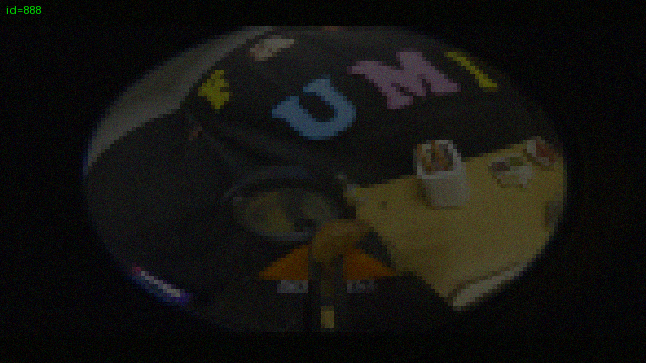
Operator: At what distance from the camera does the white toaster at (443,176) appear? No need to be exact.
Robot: 28cm
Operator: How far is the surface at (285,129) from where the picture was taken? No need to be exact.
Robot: 65cm
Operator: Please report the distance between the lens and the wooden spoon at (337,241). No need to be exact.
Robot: 11cm
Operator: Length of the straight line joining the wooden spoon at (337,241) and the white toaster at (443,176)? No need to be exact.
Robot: 34cm
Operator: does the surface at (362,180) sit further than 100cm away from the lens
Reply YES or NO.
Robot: NO
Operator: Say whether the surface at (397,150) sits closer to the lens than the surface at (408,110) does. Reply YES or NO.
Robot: NO
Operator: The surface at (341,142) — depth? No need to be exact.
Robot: 64cm
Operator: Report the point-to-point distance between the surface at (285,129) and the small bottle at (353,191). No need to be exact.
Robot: 45cm
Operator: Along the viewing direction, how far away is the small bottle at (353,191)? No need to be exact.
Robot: 59cm
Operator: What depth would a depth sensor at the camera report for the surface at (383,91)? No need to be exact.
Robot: 39cm
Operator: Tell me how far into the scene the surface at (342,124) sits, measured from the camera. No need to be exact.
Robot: 56cm
